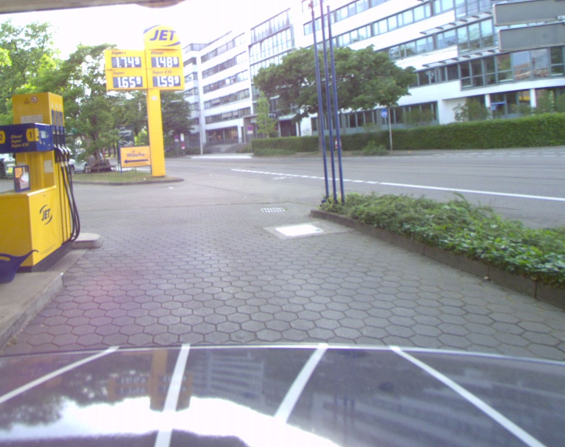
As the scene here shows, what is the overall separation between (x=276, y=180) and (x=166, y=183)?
5.09m

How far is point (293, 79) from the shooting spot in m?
37.5

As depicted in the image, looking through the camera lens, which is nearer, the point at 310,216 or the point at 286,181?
the point at 310,216

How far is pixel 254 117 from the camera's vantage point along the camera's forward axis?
205 feet

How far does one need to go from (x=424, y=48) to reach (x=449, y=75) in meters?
4.25

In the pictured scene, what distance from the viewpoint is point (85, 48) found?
22313 millimetres

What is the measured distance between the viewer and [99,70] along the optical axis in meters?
24.1

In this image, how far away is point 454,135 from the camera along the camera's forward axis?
3079 centimetres

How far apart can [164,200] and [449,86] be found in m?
34.0

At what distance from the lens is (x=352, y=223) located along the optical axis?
767 centimetres

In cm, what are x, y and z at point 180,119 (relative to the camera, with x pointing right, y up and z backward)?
(-1554, 1560, -5938)

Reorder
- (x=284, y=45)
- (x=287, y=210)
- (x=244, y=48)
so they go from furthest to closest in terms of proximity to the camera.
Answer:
1. (x=244, y=48)
2. (x=284, y=45)
3. (x=287, y=210)

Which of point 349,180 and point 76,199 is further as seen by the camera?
point 349,180

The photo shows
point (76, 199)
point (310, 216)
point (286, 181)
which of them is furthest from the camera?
point (286, 181)

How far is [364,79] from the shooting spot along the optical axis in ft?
125

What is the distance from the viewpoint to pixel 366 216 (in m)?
7.70

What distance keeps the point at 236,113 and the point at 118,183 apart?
2126 inches

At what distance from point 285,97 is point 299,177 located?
18672 millimetres

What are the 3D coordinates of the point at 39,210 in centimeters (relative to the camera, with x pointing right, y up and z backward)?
(-298, 10, -457)

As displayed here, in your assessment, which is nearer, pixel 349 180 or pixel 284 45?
pixel 349 180

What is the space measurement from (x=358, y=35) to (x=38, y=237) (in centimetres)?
4730

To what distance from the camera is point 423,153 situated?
29.7 m

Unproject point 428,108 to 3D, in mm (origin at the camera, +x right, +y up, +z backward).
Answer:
(15255, 12589, -47123)
